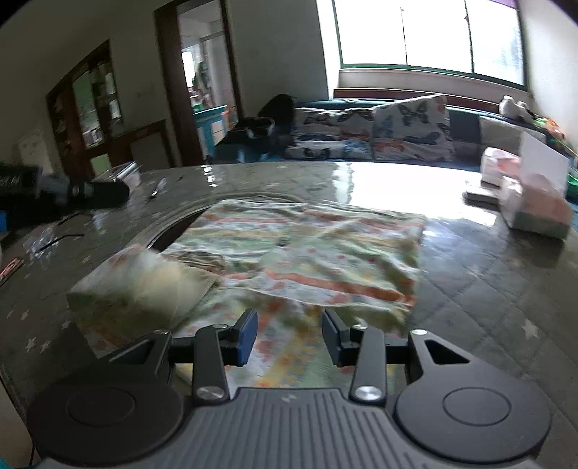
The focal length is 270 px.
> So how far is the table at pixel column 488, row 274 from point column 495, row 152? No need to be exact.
37 cm
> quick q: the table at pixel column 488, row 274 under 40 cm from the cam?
Yep
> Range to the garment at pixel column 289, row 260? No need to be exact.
30 cm
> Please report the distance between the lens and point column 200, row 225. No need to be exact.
41 cm
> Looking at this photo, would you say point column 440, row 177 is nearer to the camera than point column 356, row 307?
Nope
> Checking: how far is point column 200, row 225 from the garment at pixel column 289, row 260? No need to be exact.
18 cm
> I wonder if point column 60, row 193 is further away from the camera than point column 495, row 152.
Nope
